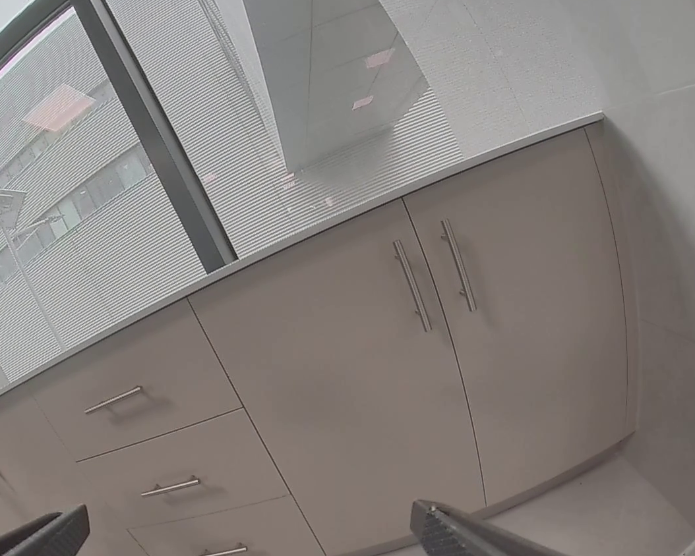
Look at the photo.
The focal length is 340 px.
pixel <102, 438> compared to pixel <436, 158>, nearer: pixel <102, 438>
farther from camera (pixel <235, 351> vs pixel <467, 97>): pixel <467, 97>
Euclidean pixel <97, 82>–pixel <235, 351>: 1.040 meters
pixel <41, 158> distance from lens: 0.871 meters
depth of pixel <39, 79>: 0.824 meters
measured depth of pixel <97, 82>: 0.860 meters
